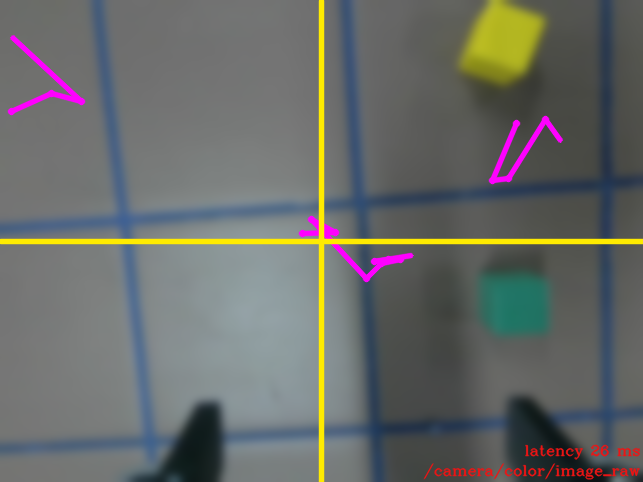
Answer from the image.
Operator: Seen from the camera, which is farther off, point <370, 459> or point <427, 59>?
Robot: Point <370, 459>
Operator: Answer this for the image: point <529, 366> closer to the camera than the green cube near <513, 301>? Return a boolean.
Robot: False
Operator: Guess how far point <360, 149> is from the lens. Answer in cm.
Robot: 46 centimeters
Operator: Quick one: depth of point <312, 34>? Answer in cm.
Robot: 44 centimeters
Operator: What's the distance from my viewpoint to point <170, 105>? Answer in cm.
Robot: 45 centimeters
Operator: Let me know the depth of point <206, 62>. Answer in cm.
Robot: 45 centimeters
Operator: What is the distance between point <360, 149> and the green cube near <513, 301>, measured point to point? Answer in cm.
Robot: 20 centimeters
